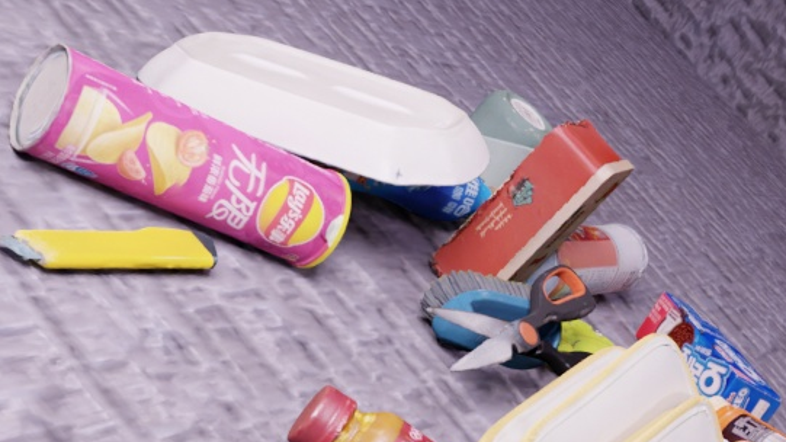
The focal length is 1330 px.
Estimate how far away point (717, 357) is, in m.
1.220
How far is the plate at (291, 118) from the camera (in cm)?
98.9
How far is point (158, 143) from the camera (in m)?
0.820
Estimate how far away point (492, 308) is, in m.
1.005
